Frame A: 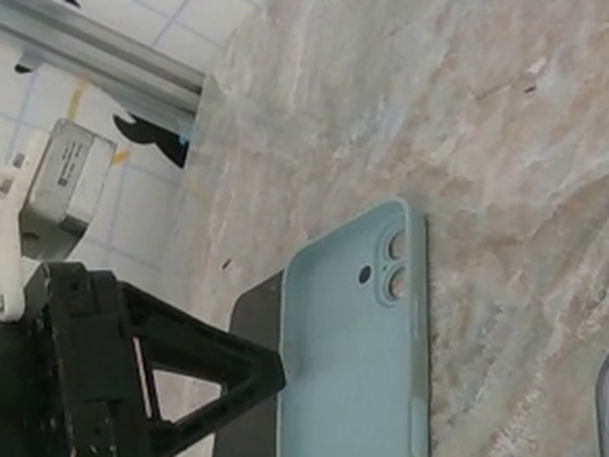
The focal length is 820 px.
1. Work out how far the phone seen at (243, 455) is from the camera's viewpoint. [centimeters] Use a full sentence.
The depth of the phone seen at (243, 455) is 35.8cm.
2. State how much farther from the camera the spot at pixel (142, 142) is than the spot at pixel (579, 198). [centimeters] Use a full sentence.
The spot at pixel (142, 142) is farther from the camera than the spot at pixel (579, 198) by 43.4cm.
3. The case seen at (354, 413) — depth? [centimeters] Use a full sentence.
The case seen at (354, 413) has a depth from the camera of 29.8cm.
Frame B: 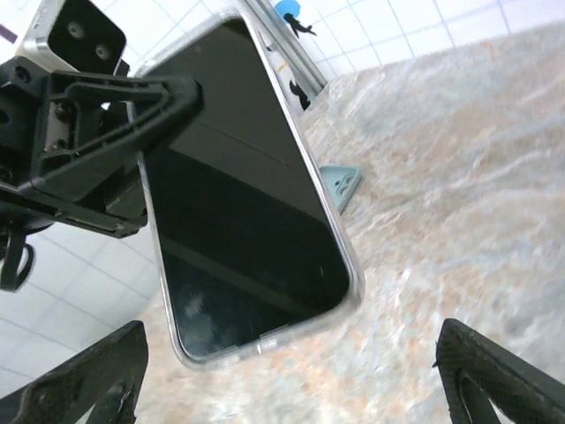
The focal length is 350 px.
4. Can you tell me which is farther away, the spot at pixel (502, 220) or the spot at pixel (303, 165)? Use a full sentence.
In terms of distance to the camera, between the spot at pixel (502, 220) and the spot at pixel (303, 165) the larger belongs to the spot at pixel (502, 220).
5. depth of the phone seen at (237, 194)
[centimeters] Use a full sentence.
Relative to the camera, the phone seen at (237, 194) sits at a depth of 13.4cm.
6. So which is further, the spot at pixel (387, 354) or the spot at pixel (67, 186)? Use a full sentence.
Depth comparison of the spot at pixel (387, 354) and the spot at pixel (67, 186): the farther is the spot at pixel (387, 354).
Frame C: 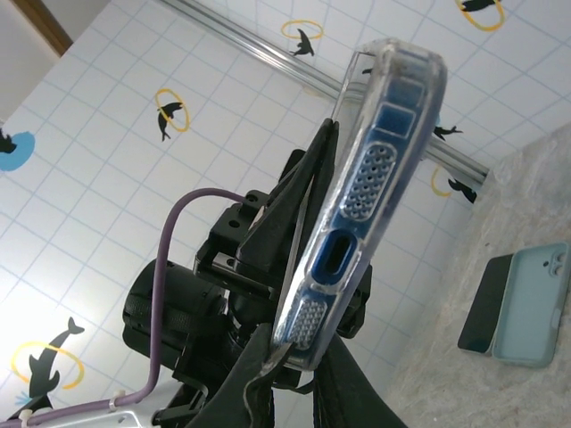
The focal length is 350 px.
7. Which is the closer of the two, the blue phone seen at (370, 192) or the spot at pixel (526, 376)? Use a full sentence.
Of the two, the blue phone seen at (370, 192) and the spot at pixel (526, 376), the one nearest the camera is the blue phone seen at (370, 192).
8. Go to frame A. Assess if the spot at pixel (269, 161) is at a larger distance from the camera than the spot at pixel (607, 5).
yes
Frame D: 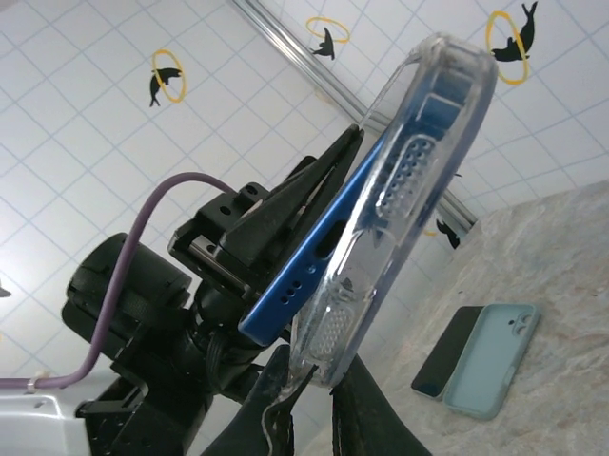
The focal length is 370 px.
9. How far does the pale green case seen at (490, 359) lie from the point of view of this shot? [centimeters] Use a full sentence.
The depth at the pale green case seen at (490, 359) is 43.6cm.
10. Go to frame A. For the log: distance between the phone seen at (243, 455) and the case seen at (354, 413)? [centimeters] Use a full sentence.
A string stretched from the phone seen at (243, 455) to the case seen at (354, 413) would measure 8.2cm.
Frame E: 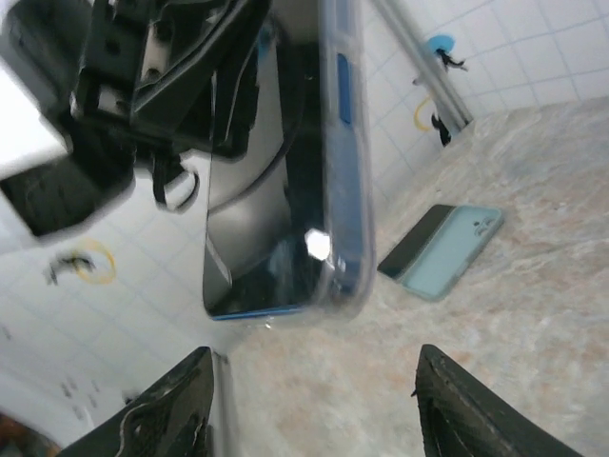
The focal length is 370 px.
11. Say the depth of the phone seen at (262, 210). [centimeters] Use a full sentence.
Measured from the camera, the phone seen at (262, 210) is 10.5cm away.
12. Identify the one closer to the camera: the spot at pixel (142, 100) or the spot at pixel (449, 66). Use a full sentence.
Comparing how far the spot at pixel (142, 100) and the spot at pixel (449, 66) are from the camera, the nearer is the spot at pixel (142, 100).
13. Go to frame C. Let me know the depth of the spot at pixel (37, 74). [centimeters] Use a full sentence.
The photo places the spot at pixel (37, 74) at a depth of 186.0cm.
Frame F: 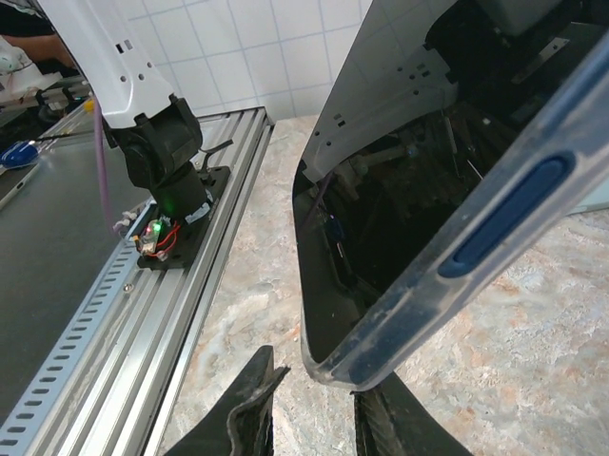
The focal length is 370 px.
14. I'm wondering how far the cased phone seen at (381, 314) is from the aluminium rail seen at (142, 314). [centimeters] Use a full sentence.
The real-world distance between the aluminium rail seen at (142, 314) and the cased phone seen at (381, 314) is approximately 38.5cm.
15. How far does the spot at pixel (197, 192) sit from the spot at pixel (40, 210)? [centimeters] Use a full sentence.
The real-world distance between the spot at pixel (40, 210) and the spot at pixel (197, 192) is approximately 32.6cm.
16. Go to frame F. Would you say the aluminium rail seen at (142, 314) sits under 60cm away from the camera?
yes
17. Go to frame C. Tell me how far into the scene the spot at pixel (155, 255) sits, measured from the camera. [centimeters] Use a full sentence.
The z-distance from the camera to the spot at pixel (155, 255) is 70.9cm.
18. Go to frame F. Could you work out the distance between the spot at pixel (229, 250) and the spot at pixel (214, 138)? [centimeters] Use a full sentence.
From the spot at pixel (229, 250) to the spot at pixel (214, 138) it is 30.4cm.
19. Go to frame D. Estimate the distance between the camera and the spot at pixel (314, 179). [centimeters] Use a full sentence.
The spot at pixel (314, 179) has a depth from the camera of 16.8cm.
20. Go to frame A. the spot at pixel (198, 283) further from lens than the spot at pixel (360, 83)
yes
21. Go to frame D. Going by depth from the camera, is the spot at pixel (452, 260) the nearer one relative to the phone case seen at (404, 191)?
no
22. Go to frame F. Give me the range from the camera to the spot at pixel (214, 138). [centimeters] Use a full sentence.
The camera's distance to the spot at pixel (214, 138) comes out to 66.3cm.
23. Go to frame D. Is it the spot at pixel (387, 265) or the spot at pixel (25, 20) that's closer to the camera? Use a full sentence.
Looking at the spot at pixel (387, 265) and the spot at pixel (25, 20), the camera sits closer to the spot at pixel (387, 265).
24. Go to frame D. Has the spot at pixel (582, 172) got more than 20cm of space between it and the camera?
yes
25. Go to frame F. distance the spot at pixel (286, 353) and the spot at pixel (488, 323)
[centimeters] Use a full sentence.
Taking depth into account, the spot at pixel (286, 353) and the spot at pixel (488, 323) are 16.8cm apart.
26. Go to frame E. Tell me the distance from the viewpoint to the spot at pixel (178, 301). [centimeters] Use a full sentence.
The depth of the spot at pixel (178, 301) is 74.0cm.
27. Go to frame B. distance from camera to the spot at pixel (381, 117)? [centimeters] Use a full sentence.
The spot at pixel (381, 117) appears at a camera distance of 51.0cm.
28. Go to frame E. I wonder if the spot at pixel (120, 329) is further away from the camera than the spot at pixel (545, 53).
yes
